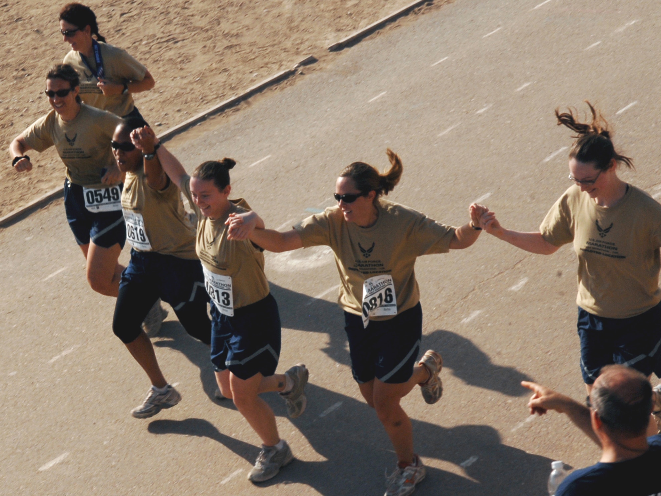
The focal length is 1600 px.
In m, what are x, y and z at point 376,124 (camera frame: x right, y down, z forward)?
(0.57, -1.51, 19.59)

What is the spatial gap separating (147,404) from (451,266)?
3612mm

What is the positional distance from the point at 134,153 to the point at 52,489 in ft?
8.20

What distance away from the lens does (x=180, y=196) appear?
39.5 ft

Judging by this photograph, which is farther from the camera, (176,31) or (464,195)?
(176,31)

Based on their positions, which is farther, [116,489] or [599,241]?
[116,489]

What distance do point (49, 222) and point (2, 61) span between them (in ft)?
26.8

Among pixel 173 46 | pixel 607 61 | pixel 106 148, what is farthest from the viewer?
pixel 173 46

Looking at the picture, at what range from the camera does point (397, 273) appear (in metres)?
9.69

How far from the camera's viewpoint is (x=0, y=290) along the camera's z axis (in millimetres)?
16344

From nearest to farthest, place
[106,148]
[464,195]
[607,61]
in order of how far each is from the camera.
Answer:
[106,148] < [464,195] < [607,61]

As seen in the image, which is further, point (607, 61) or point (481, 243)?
point (607, 61)

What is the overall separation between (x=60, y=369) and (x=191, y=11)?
45.4ft

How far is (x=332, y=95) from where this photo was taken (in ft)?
69.9

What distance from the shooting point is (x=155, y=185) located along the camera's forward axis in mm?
11664

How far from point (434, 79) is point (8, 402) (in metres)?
9.44

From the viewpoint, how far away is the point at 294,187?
58.7 feet

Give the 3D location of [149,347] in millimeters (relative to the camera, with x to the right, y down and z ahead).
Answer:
(-1375, 755, 12149)

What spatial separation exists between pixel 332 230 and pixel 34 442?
377cm

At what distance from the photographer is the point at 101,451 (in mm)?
11953

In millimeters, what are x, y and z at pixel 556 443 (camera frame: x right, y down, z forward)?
(1486, 1284, 10531)

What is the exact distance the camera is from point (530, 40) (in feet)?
71.5

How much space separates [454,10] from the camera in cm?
2414
